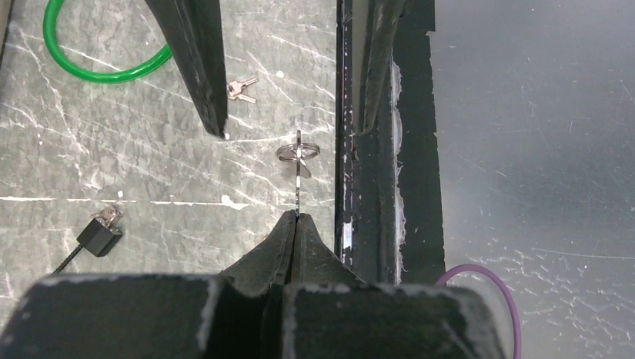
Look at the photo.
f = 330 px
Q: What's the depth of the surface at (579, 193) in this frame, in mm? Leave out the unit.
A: 409
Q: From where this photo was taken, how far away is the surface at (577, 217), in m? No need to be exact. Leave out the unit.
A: 0.40
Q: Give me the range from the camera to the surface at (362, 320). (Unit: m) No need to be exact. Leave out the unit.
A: 0.03
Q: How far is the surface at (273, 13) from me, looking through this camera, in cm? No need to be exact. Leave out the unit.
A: 45
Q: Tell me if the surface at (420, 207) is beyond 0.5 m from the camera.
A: No
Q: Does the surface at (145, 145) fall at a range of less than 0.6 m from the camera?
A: Yes
